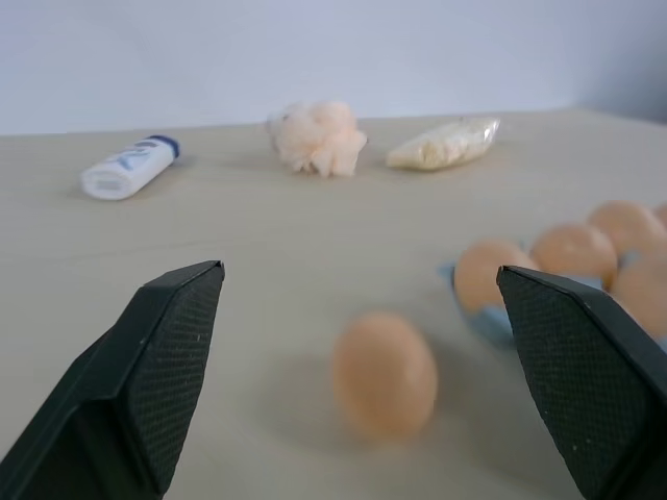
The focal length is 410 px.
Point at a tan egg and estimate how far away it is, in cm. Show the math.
Position in the image: (475, 271)
Opposite edges: (461, 305), (514, 243)
Apparent size = √((514 − 461)² + (305 − 243)²) = 82 px
True size ≈ 3.9 cm
Distance from the camera = focal length × true size ÷ apparent size = 410 × 3.9 ÷ 82 = 19.5 cm
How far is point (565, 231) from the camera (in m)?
0.204
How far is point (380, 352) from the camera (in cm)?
14.7
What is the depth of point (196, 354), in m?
0.082
